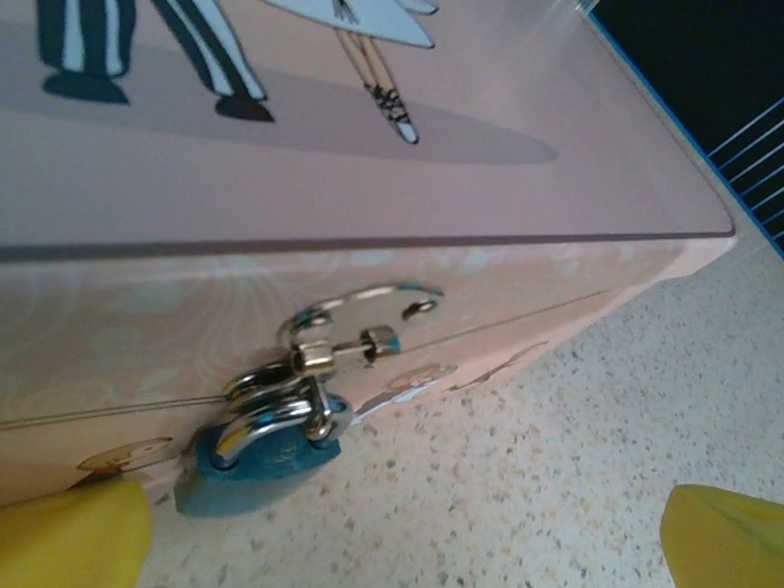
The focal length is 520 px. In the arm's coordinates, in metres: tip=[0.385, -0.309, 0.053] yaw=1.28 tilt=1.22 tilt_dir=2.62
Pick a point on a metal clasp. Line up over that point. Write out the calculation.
Metal clasp: pixel (366, 300)
Going straight down, the gripper lands at: (313, 558)
Gap right in the image ≈ -0.028 m, after correcting for the viewing angle (in raw pixels, the point is right of the landing spot)
Gap up in the image ≈ 0.010 m
Image right, in the arm's axes = (cos(yaw), sin(yaw)) = (cos(1.28), sin(1.28)) = (0.287, 0.958)
Image up, in the arm's axes = (-sin(yaw), cos(yaw)) = (-0.958, 0.287)
Move = gap right * image right + gap up * image up = -0.028 * (0.287, 0.958) + 0.010 * (-0.958, 0.287) = (-0.018, -0.024) m
Goal = tip + move = (0.385, -0.309) + (-0.018, -0.024) = (0.367, -0.333) m
Distance to move = sqrt((-0.018)^2 + (-0.024)^2) = 0.030 m
Already lined up (within 0.02 m)? 0.030 >= 0.02, so no
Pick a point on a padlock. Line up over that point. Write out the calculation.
Padlock: pixel (258, 465)
Going straight down, the gripper lands at: (313, 558)
Gap right in the image ≈ -0.028 m
Gap up in the image ≈ 0.002 m
Image right, in the arm's axes = (cos(yaw), sin(yaw)) = (cos(1.28), sin(1.28)) = (0.287, 0.958)
Image up, in the arm's axes = (-sin(yaw), cos(yaw)) = (-0.958, 0.287)
Move = gap right * image right + gap up * image up = -0.028 * (0.287, 0.958) + 0.002 * (-0.958, 0.287) = (-0.010, -0.026) m
Goal = tip + move = (0.385, -0.309) + (-0.010, -0.026) = (0.375, -0.335) m
Distance to move = sqrt((-0.010)^2 + (-0.026)^2) = 0.028 m
Already lined up (within 0.02 m)? 0.028 >= 0.02, so no
